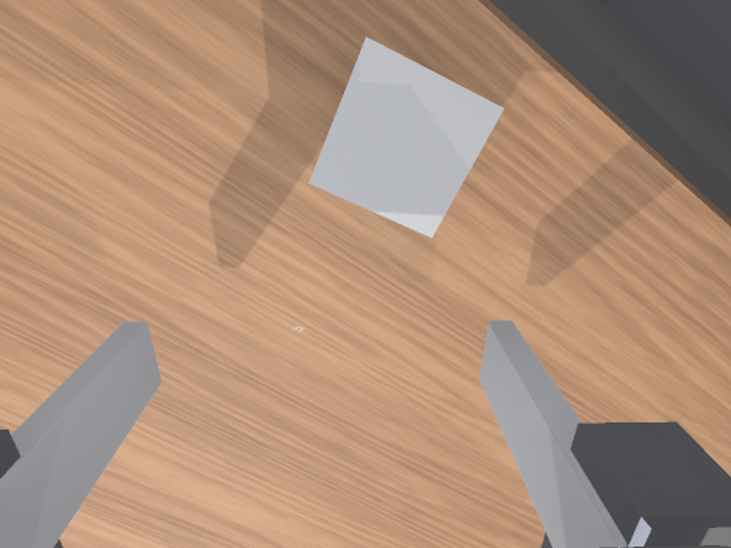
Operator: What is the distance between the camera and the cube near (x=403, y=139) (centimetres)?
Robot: 8.3
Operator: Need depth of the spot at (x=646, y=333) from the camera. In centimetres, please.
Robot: 13.6
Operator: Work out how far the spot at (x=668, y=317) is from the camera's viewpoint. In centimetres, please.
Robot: 13.3
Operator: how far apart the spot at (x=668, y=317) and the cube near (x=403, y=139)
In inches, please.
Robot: 4.4
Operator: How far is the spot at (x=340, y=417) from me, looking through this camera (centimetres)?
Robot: 15.4
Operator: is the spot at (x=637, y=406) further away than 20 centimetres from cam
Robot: no
